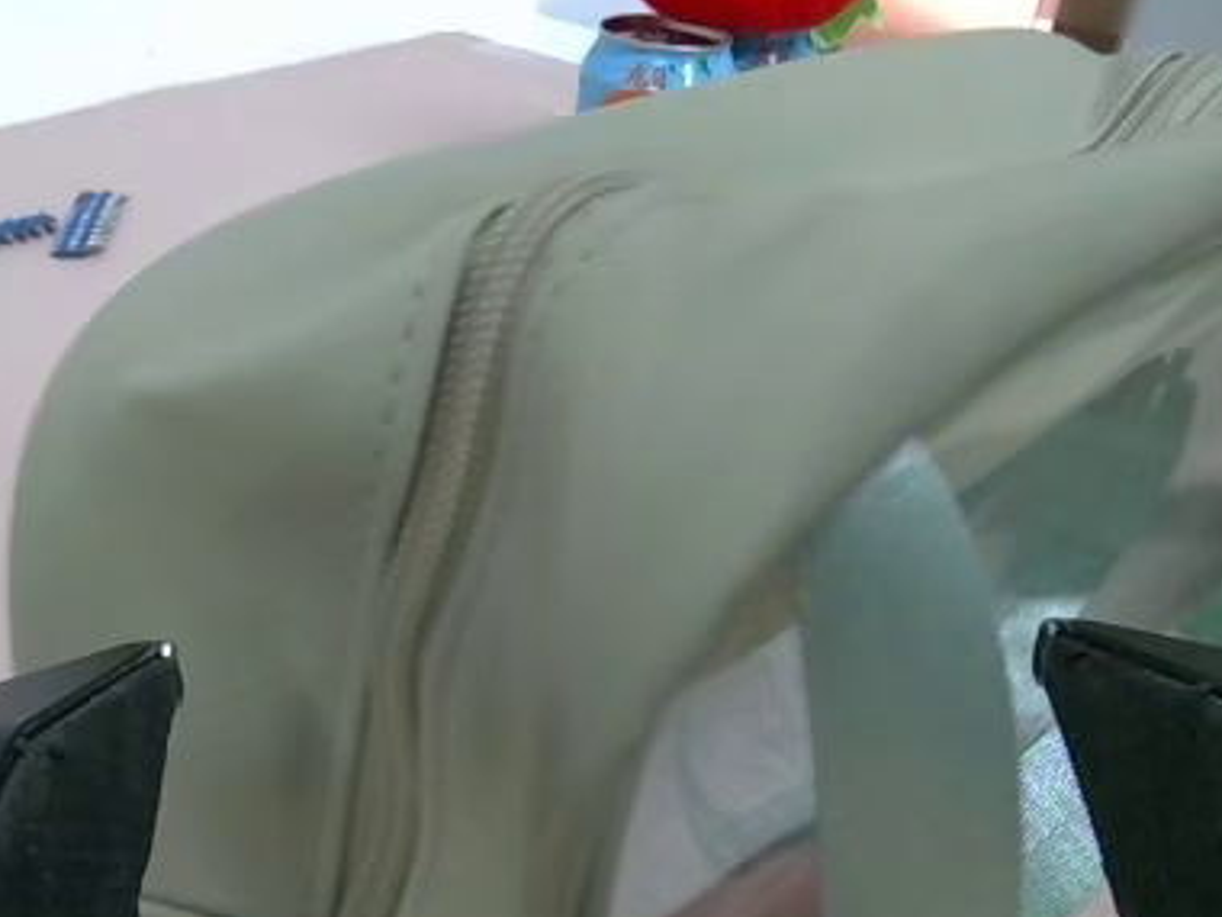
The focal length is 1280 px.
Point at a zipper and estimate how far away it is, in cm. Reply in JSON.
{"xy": [506, 259], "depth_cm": 11.1}
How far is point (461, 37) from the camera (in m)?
0.808
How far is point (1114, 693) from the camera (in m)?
0.094
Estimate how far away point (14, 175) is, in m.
0.552
